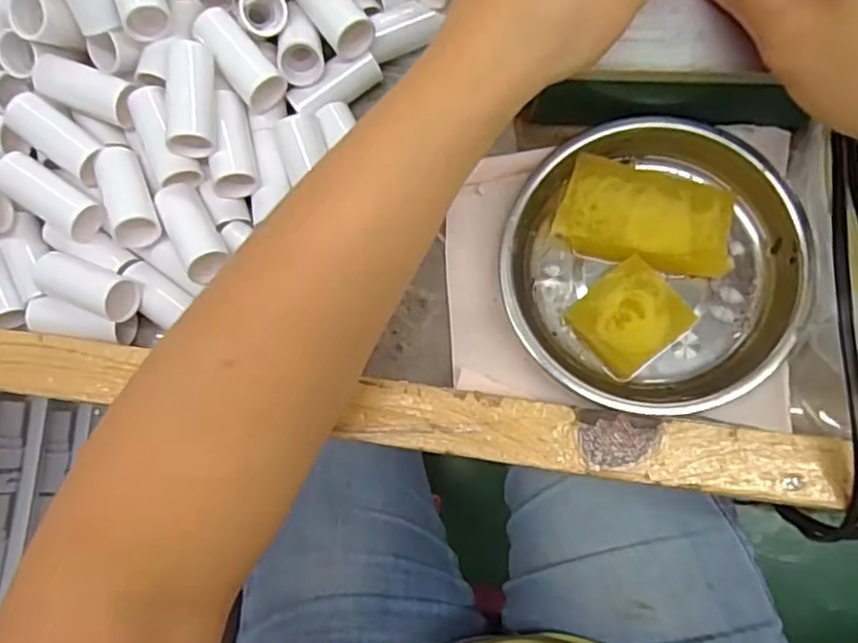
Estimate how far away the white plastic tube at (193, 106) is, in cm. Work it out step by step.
Endpoints: (189, 39), (192, 159)
Actual span ≈ 5.4 cm
Span in the image = √((192 - 189)² + (159 - 39)²) = 120 px
Focal length ≈ 650 px
Depth = focal length · actual span / span in the image = 650 · 5.4 / 120 = 29.3 cm
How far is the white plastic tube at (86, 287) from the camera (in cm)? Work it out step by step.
Endpoints: (34, 264), (138, 307)
Actual span ≈ 5.2 cm
Span in the image = √((138 - 34)² + (307 - 264)²) = 113 px
Depth = focal length · actual span / span in the image = 650 · 5.2 / 113 = 29.9 cm
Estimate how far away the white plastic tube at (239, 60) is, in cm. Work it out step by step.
Endpoints: (201, 11), (275, 105)
Actual span ≈ 5.5 cm
Span in the image = √((275 - 201)² + (105 - 11)²) = 120 px
Depth = focal length · actual span / span in the image = 650 · 5.5 / 120 = 29.8 cm
